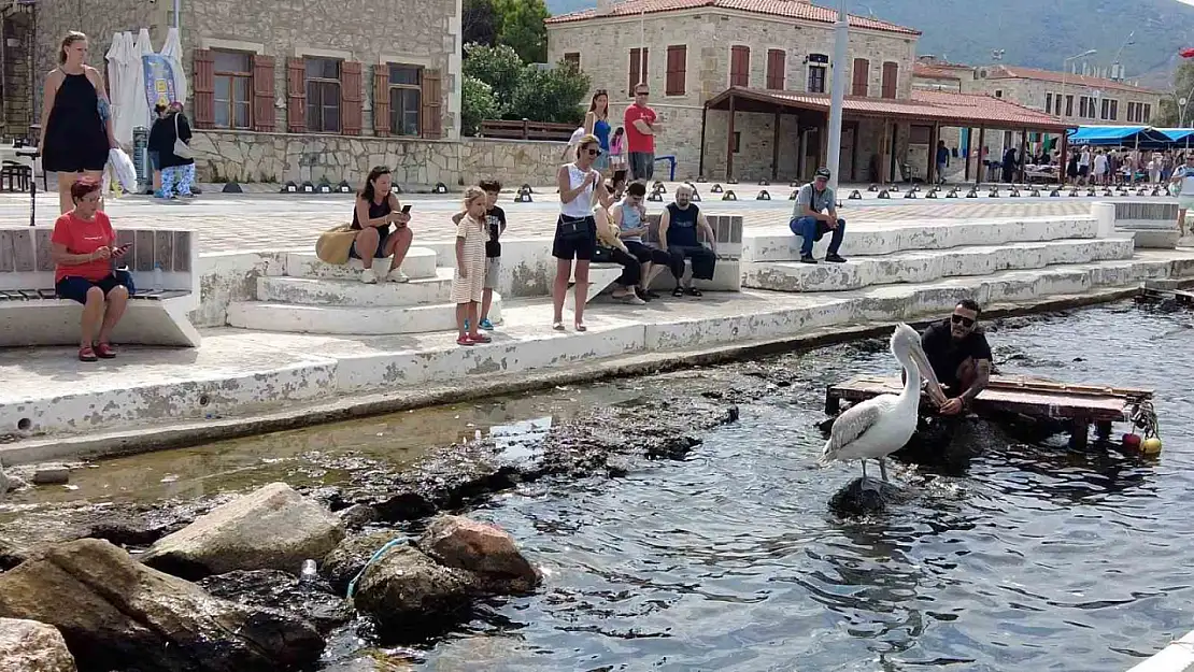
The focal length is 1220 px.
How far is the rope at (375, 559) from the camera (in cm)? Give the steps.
Edges: (345, 598), (408, 535)
Actual span: about 43.2 cm
Apparent span = sqrt((408 - 345)^2 + (598 - 535)^2) = 89 px
Distance = focal length * actual span / apparent span = 1220 * 43.2 / 89 = 592.2 cm
